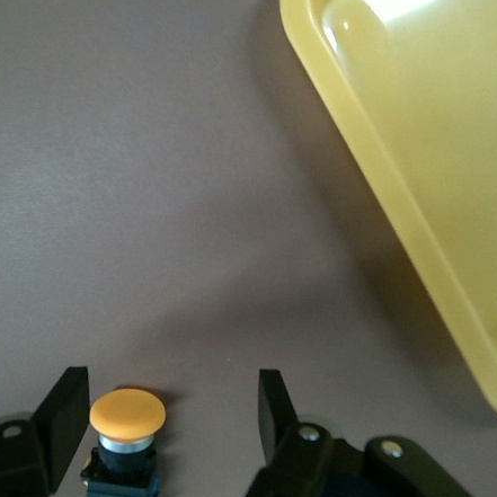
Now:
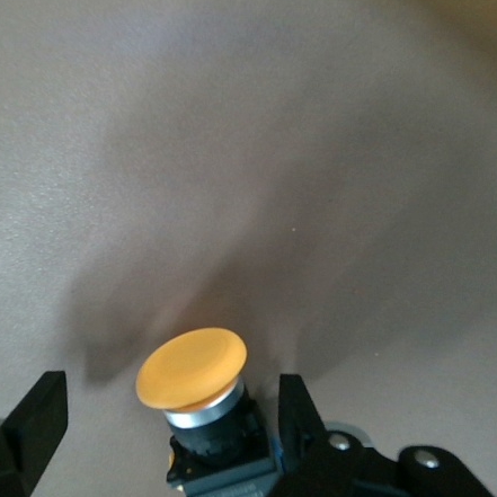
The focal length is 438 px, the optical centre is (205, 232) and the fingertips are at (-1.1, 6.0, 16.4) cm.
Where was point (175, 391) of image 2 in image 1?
[113, 425]
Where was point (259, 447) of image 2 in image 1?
[144, 481]
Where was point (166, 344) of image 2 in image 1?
[119, 391]
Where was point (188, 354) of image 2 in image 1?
[130, 406]
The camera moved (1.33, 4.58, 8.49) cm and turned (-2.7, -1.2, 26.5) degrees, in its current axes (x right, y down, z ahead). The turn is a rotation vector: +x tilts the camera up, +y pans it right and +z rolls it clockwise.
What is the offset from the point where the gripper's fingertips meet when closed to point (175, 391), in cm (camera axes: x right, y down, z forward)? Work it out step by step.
Match in image 1: (113, 425)
Lens distortion: small
Corrected for the turn = (113, 425) rotated by (2.7, 1.2, -26.5) degrees = (213, 419)
Disparity in x = 213 - 175 = 38 px
Pixels from centre = 213 - 205 = 8 px
Depth = (focal length × move right - pixels from centre × move ahead) / disparity = (438 × 1.33 - 8 × 8.49) / 38 = (582.54 - 67.92) / 38 = 514.62 / 38 = 13.5 cm
Right of the camera = (x - centre x) × depth / focal length = (175 - 205) × 13.5 / 438 = -0.9 cm
Down from the camera = (y - centre y) × depth / focal length = (391 - 232) × 13.5 / 438 = 4.9 cm
Offset = (right, down, depth) - fingertips = (-0.9, 4.9, 13.5) - (-1.1, 6.0, 16.4) = (0.2, -1.1, -2.9) cm
If I closed now, would that point be between the fingertips? maybe
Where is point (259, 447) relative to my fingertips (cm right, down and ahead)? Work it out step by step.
Match in image 1: (144, 481)
Lens distortion: small
Corrected for the turn = (144, 481) rotated by (2.7, 1.2, -26.5) degrees = (264, 454)
Disparity in y = 454 - 447 = 7 px, too small to triangulate
Estimated depth ≈ 14.5 cm
Right of the camera = (x - centre x) × depth / focal length = (259 - 205) × 14.5 / 438 = 1.8 cm
Down from the camera = (y - centre y) × depth / focal length = (447 - 232) × 14.5 / 438 = 7.1 cm
Offset = (right, down, depth) - fingertips = (1.8, 7.1, 14.5) - (-1.1, 6.0, 16.4) = (2.9, 1.1, -1.9) cm
If I closed now, would that point be between the fingertips? maybe
